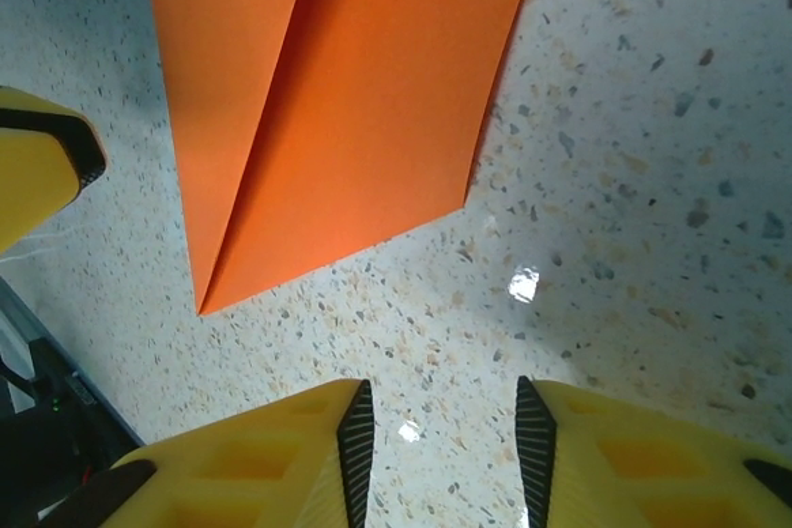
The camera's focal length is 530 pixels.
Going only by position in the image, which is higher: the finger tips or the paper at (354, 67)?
The paper at (354, 67).
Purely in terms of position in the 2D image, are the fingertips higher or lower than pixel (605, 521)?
Higher.
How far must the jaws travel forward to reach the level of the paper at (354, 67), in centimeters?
About 4.9 cm.
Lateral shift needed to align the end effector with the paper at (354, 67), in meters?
0.020 m left.
